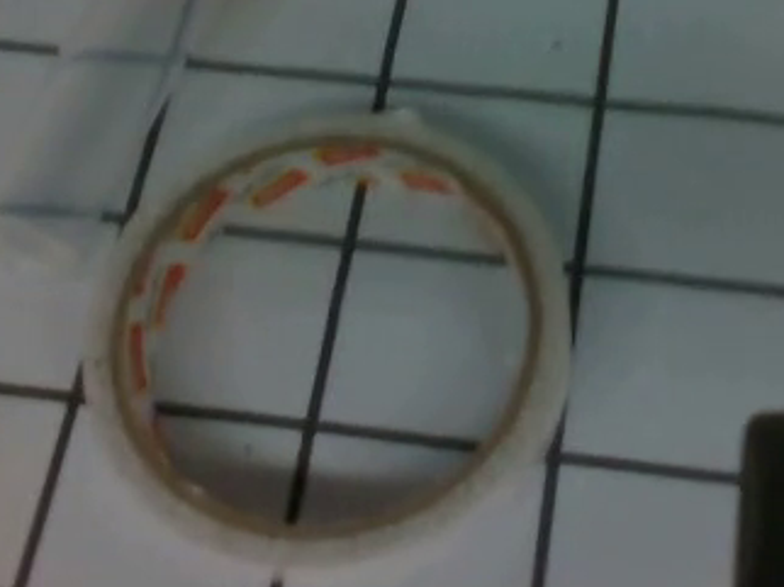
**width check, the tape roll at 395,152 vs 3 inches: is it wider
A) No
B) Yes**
B)

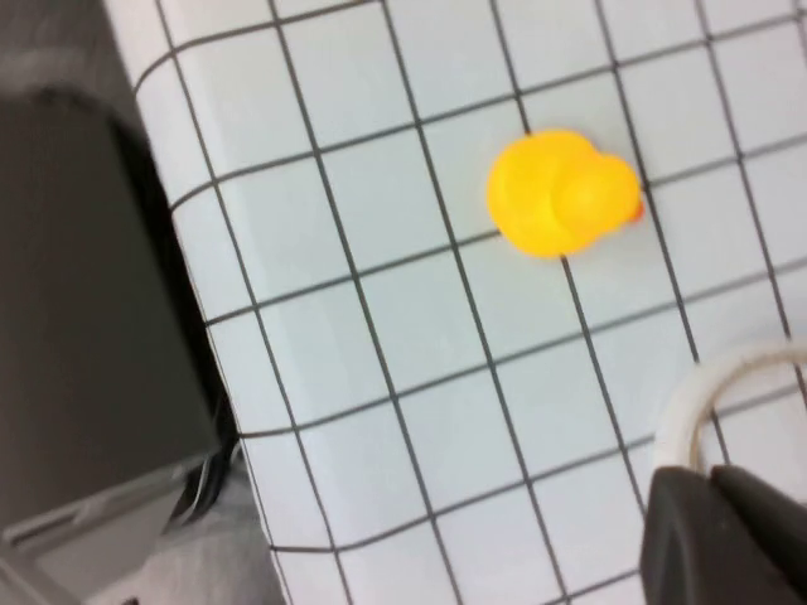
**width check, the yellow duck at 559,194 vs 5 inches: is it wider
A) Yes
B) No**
B)

